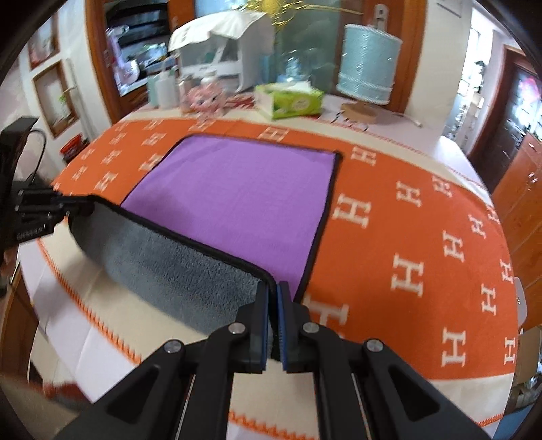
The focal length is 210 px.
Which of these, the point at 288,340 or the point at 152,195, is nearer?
the point at 288,340

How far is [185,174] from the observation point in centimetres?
28.9

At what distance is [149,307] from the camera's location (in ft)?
0.590

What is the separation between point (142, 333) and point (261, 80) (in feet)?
2.511

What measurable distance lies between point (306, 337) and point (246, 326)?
0.082 feet

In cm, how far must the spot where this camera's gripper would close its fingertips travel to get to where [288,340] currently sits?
5.6

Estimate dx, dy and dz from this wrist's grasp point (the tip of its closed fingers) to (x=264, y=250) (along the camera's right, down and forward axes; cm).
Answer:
(-0.8, -1.8, 8.7)

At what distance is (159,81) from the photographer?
0.422 m

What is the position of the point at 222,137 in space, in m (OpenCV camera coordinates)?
(-0.092, -0.177, 0.349)

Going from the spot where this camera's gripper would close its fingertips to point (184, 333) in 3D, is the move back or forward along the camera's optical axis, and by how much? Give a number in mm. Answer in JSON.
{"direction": "forward", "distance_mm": 38}

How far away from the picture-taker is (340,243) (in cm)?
22.5

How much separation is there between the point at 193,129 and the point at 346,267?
408 mm

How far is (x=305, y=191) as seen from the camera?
0.870 feet

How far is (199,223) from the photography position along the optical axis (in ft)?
0.778

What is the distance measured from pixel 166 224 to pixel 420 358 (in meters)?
0.332

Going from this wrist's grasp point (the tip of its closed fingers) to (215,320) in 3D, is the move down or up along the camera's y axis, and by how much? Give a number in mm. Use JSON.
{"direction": "down", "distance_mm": 29}

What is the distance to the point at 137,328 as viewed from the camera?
0.541ft

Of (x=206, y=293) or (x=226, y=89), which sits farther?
(x=226, y=89)

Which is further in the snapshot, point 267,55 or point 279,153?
point 267,55

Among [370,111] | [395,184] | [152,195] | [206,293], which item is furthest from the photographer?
[370,111]

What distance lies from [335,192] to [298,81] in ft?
1.289

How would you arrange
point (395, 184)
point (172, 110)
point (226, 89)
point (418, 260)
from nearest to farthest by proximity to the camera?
point (418, 260) → point (395, 184) → point (172, 110) → point (226, 89)

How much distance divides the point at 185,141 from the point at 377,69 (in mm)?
435

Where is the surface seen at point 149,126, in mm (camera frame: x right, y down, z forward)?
(-328, -287, 434)

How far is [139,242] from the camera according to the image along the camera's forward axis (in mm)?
174

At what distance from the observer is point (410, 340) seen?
0.156 meters

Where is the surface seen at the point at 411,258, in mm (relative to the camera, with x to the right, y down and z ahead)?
(171, 31, 211)
